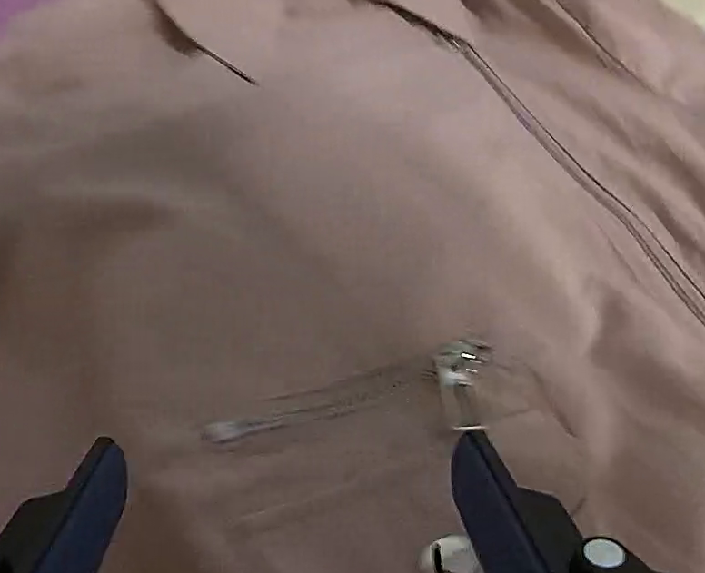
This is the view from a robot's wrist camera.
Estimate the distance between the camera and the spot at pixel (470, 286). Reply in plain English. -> From the look of it, the spot at pixel (470, 286) is 202 mm from the camera.
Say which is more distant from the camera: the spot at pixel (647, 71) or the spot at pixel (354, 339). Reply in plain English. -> Given the spot at pixel (647, 71) and the spot at pixel (354, 339), the farther one from the lens is the spot at pixel (647, 71).
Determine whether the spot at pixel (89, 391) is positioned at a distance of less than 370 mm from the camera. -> Yes.
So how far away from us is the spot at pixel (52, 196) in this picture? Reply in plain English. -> The depth of the spot at pixel (52, 196) is 181 mm.
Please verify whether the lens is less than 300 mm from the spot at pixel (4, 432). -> Yes.
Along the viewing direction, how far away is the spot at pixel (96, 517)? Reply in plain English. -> The depth of the spot at pixel (96, 517) is 87 mm.
